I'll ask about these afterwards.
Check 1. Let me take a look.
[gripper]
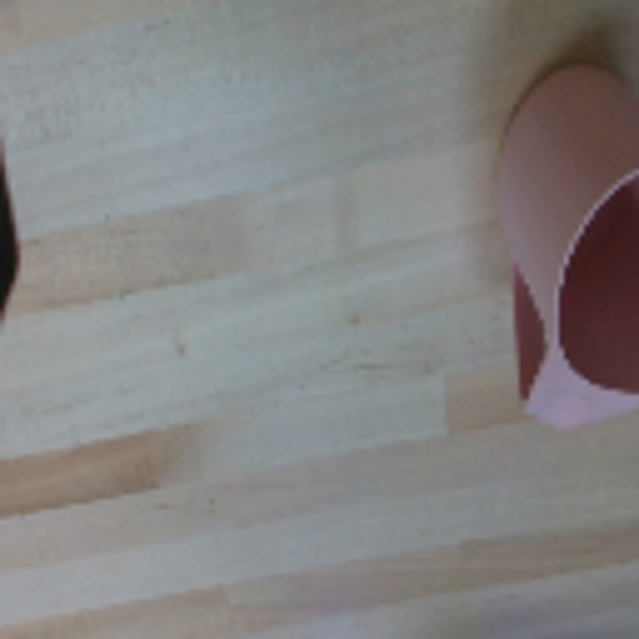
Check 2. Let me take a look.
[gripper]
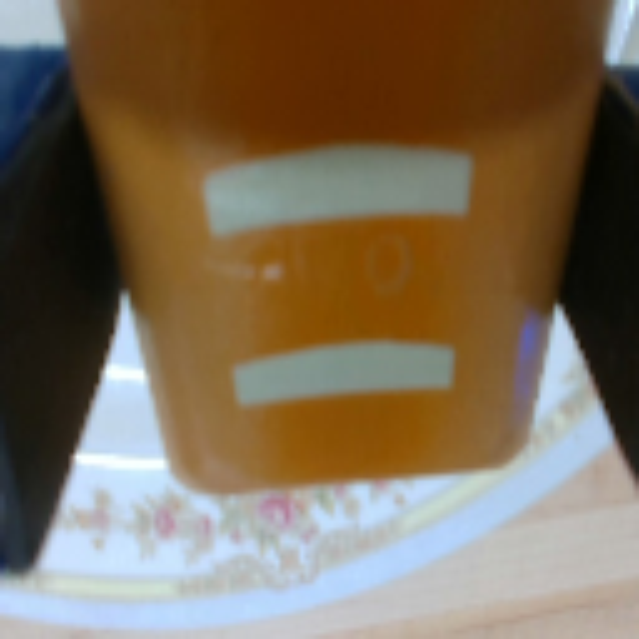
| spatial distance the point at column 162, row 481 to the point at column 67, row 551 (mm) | 28 |
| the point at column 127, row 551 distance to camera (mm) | 159 |
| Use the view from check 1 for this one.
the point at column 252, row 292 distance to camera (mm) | 354 |
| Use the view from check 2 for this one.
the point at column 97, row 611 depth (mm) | 162 |
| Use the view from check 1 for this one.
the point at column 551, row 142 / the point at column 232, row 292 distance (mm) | 178 |
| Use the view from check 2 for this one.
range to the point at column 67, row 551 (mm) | 158 |
